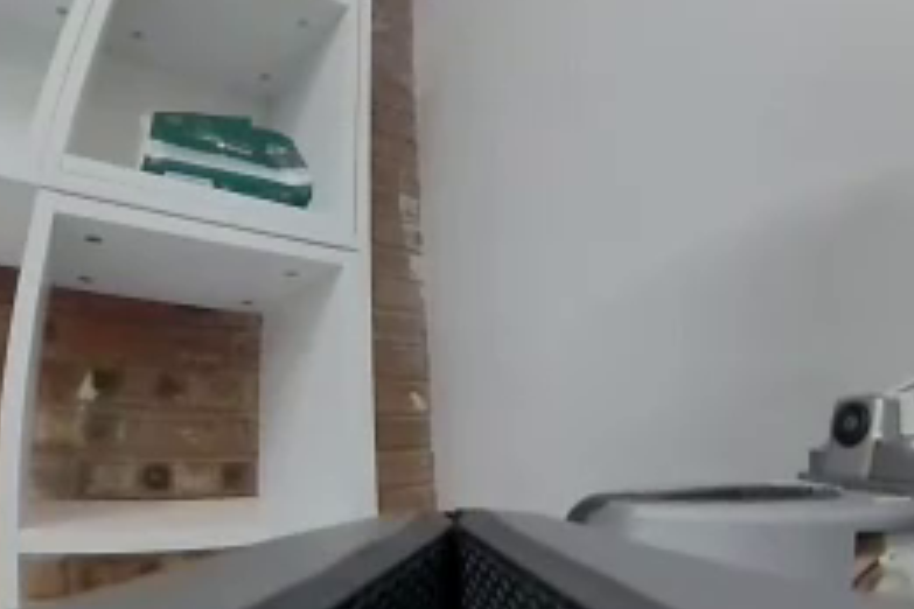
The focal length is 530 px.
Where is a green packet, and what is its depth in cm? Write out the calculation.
Pixel: (225, 159)
Edge pixels: (144, 136), (305, 169)
Size in pixels = √((305 − 144)² + (169 − 136)²) = 164 px
Actual size ≈ 15.7 cm
Distance = focal length × actual size / size in pixels = 530 × 15.7 / 164 = 50.7 cm
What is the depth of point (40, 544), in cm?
27.5
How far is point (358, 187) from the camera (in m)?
0.555
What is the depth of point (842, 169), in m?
0.481
